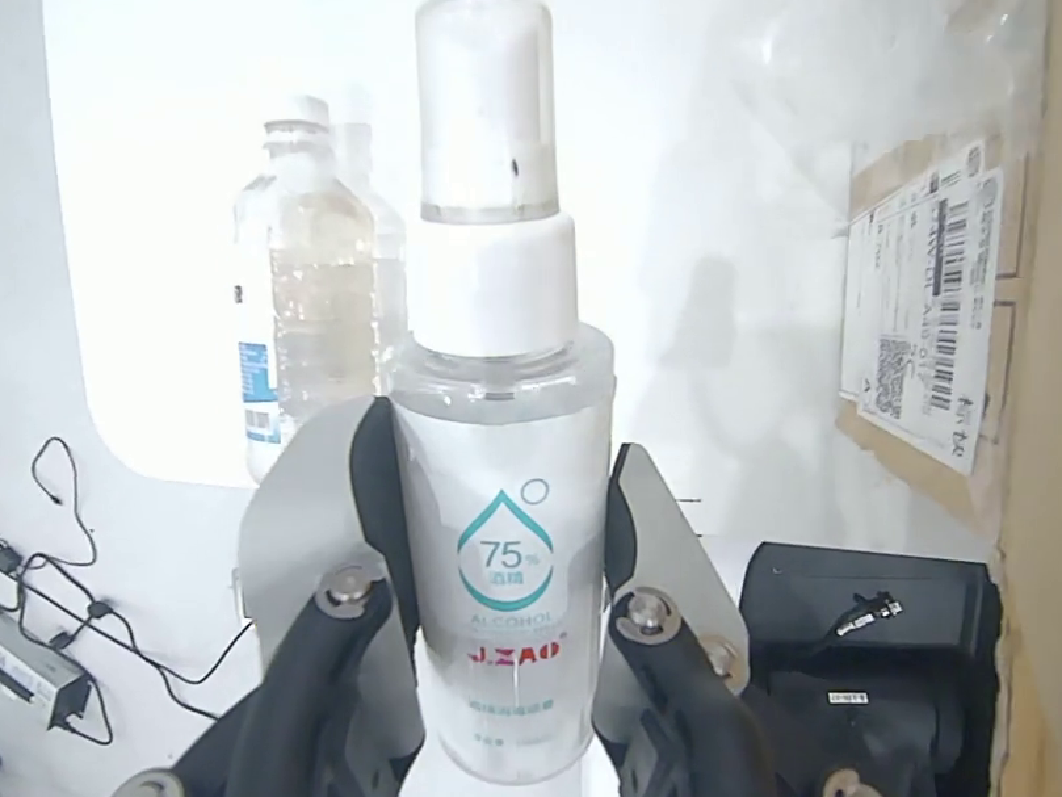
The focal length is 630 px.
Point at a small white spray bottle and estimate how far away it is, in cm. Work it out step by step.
Pixel: (500, 381)
Edges: (393, 380), (613, 392)
Size in the image = √((613 - 393)² + (392 - 380)²) = 220 px
Actual size ≈ 3.7 cm
Distance from the camera = focal length · actual size / size in the image = 630 · 3.7 / 220 = 10.6 cm
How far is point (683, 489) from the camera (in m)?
0.321
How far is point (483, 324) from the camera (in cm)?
9.7
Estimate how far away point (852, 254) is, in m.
0.266
